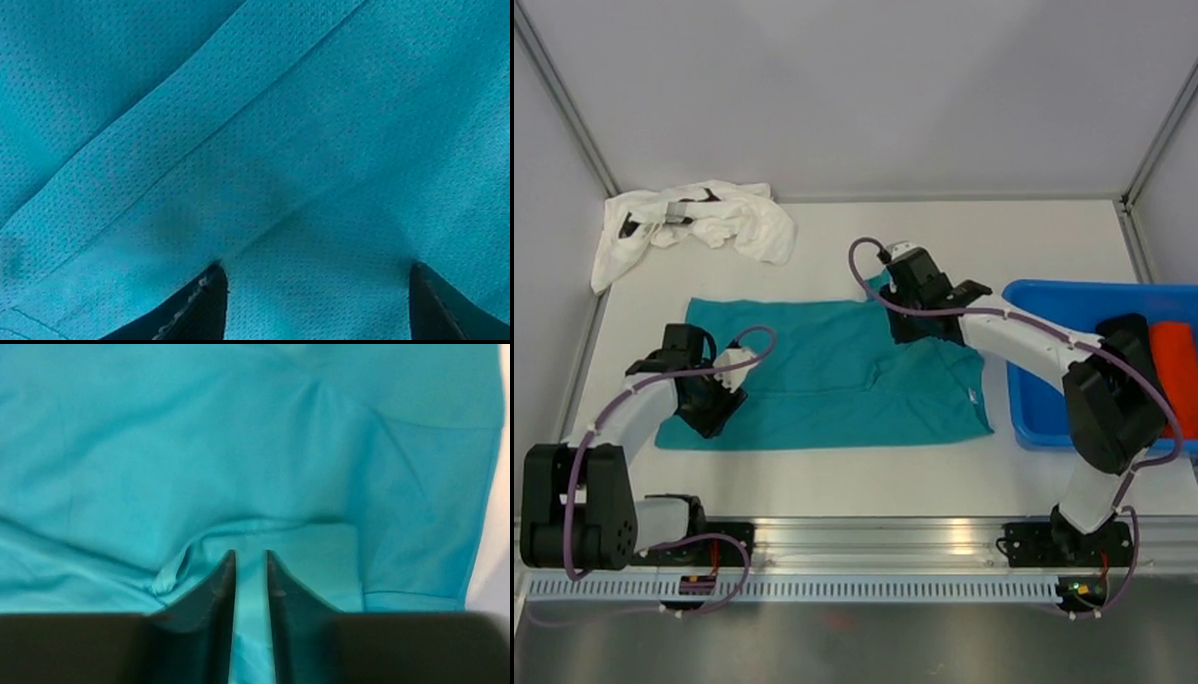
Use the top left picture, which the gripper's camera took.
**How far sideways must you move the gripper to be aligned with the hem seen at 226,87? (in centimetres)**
1.8 cm left.

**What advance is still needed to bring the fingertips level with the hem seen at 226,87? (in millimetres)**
~16 mm.

